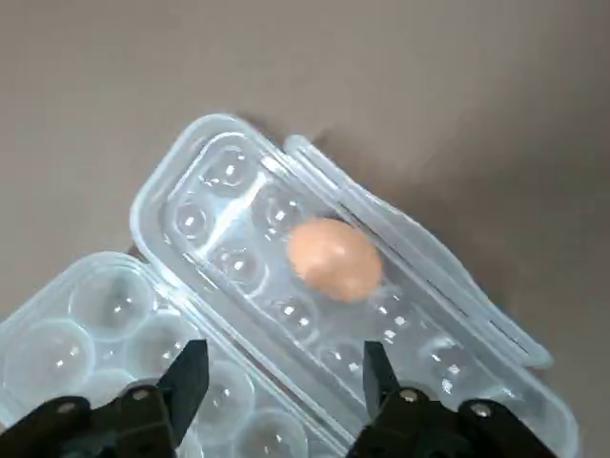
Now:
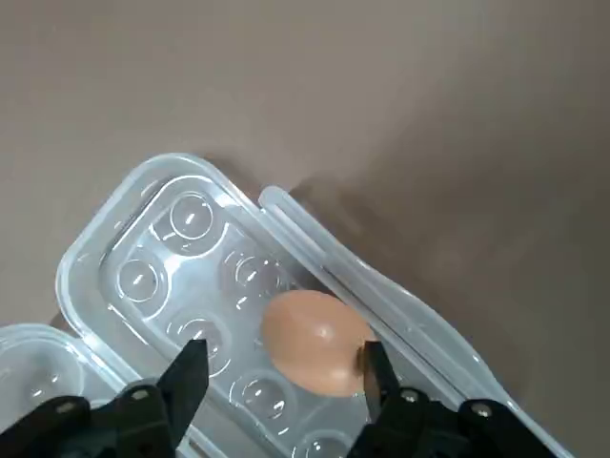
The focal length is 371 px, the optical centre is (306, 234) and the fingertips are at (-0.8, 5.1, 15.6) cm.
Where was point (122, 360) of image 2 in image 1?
[184, 284]
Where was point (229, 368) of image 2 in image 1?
[263, 290]
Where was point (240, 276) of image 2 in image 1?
[271, 214]
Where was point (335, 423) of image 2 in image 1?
[350, 332]
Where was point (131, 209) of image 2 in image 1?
[183, 161]
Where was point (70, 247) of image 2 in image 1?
[138, 193]
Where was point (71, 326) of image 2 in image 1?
[142, 257]
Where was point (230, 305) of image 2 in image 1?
[263, 238]
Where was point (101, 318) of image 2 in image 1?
[165, 250]
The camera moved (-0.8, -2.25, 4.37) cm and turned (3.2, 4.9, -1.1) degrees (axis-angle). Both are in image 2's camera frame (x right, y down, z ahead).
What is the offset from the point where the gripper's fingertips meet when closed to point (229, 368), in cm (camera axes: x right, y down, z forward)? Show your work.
In image 1: (263, 290)
Lens distortion: small
Without the rotation = (263, 290) rotated by (-3.2, -4.9, 1.1) degrees = (229, 311)
Disparity in y = 311 - 368 = -57 px
Pixels from centre = 311 - 234 = 77 px
Depth = (focal length * move down - pixels from centre * move ahead) / disparity = (371 * (-2.25) - 77 * 4.37) / (-57) = (-834.75 - 336.49) / (-57) = -1171.24 / (-57) = 20.5 cm
Right of the camera = (x - centre x) * depth / focal length = (229 - 306) * 20.5 / 371 = -4.3 cm
Down from the camera = (y - centre y) * depth / focal length = (368 - 234) * 20.5 / 371 = 7.4 cm
Offset = (right, down, depth) - fingertips = (-4.3, 7.4, 20.5) - (-0.8, 5.1, 15.6) = (-3.5, 2.3, 4.9) cm
Between the fingers? no
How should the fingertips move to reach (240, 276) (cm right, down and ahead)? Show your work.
In image 1: (271, 214)
Lens distortion: small
Without the rotation = (271, 214) rotated by (-3.2, -4.9, 1.1) degrees = (239, 234)
Disparity in y = 234 - 276 = -42 px
Pixels from centre = 234 - 234 = 0 px
Depth = (focal length * move down - pixels from centre * move ahead) / disparity = (371 * (-2.25) - 0 * 4.37) / (-42) = (-834.75 - 0) / (-42) = -834.75 / (-42) = 19.9 cm
Right of the camera = (x - centre x) * depth / focal length = (240 - 306) * 19.9 / 371 = -3.5 cm
Down from the camera = (y - centre y) * depth / focal length = (276 - 234) * 19.9 / 371 = 2.3 cm
Offset = (right, down, depth) - fingertips = (-3.5, 2.3, 19.9) - (-0.8, 5.1, 15.6) = (-2.7, -2.8, 4.3) cm
Between the fingers? no
